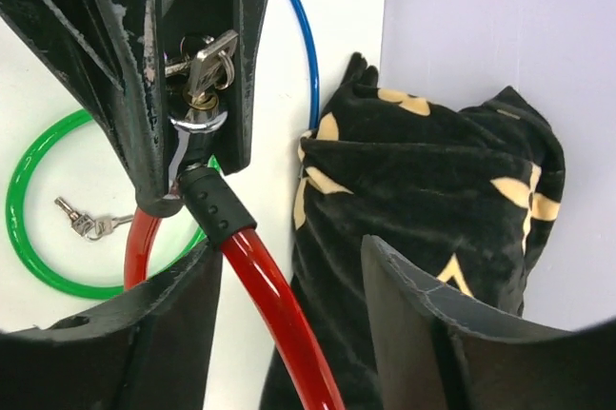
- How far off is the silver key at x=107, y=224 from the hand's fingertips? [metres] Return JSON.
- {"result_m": 0.310}
